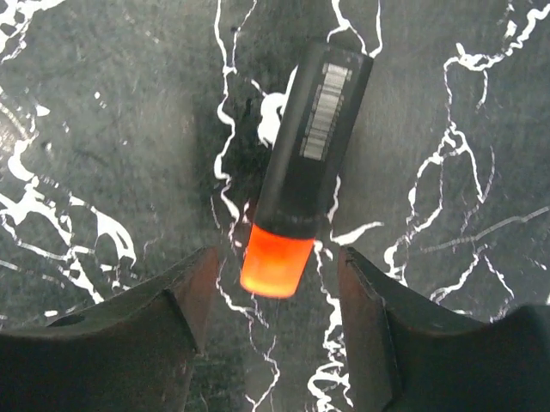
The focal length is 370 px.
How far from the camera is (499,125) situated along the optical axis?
0.143 metres

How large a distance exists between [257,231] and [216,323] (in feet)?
0.245

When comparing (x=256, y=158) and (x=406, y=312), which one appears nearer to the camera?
(x=406, y=312)

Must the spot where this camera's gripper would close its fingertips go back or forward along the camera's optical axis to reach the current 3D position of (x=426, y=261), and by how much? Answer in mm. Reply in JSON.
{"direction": "forward", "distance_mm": 29}

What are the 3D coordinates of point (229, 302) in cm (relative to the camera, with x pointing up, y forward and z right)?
(-5.0, 19.2, -2.3)

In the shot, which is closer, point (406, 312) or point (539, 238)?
point (406, 312)

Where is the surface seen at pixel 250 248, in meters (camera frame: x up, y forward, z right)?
(-0.018, 0.160, -0.010)

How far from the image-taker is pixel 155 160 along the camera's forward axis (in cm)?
15.2

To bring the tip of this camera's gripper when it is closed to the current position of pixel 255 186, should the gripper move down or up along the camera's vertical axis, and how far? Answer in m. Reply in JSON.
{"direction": "up", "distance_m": 0.027}

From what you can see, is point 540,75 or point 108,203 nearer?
point 540,75

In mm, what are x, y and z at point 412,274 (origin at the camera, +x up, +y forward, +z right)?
(-34, 183, 69)

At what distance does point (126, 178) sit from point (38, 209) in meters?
0.044

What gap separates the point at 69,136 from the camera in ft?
0.481

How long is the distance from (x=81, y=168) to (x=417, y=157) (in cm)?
13.7

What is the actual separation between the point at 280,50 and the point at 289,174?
1.72 inches

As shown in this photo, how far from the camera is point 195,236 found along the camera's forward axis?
171mm

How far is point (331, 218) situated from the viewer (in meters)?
0.166

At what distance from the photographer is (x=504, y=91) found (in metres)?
0.136

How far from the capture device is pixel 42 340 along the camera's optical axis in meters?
0.044

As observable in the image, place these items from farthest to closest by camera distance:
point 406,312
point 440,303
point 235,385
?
point 235,385
point 440,303
point 406,312

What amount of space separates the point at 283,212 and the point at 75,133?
0.085 metres

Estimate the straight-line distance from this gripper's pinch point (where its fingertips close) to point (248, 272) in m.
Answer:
0.020

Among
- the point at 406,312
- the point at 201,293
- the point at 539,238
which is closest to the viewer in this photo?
the point at 406,312

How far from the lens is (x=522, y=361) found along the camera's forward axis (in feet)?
0.104

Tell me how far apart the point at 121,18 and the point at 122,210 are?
0.076 m

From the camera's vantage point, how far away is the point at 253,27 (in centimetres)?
12.6

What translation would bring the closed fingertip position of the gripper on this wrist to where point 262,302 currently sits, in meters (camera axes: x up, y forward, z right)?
(-0.031, 0.043, -0.006)
